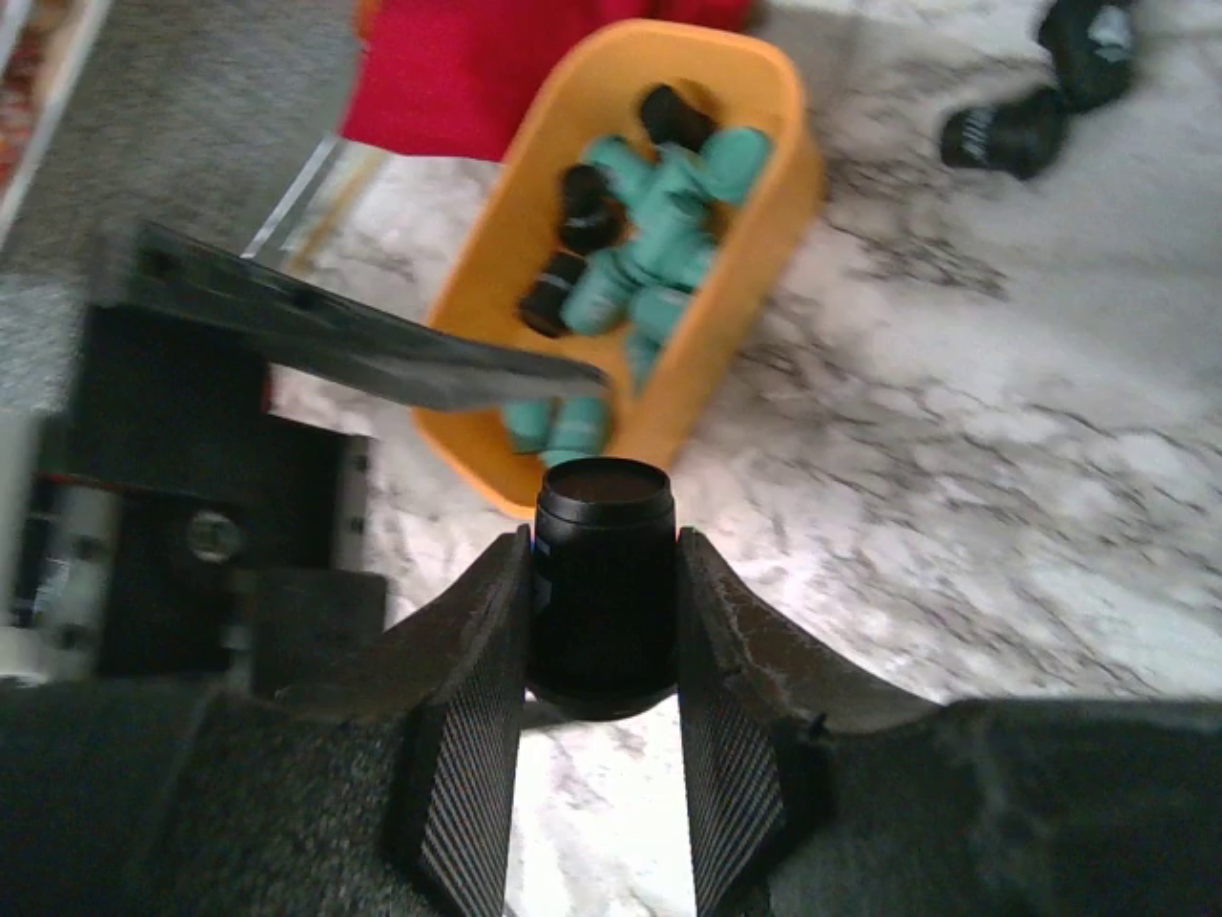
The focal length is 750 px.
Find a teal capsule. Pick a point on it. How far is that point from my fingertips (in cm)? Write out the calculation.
Where the fingertips would meet: pixel (587, 554), depth ≈ 14.9 cm
Teal capsule: pixel (736, 153), depth ≈ 35.0 cm
Forward = object depth − fingertip depth = 35.0 − 14.9 = 20.1 cm
Right of the fingertips ≈ 6.2 cm
Down from the fingertips ≈ -16.3 cm
Straight-line distance = √(forward² + right² + down²) = √(20.1² + 6.2² + (-16.3)²) = 26.6 cm
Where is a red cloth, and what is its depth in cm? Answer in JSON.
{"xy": [455, 67], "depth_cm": 45.5}
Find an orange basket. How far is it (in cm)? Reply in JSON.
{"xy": [736, 75], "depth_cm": 36.4}
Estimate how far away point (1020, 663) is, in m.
0.282
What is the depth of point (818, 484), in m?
0.343
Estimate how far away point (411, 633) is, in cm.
9.2
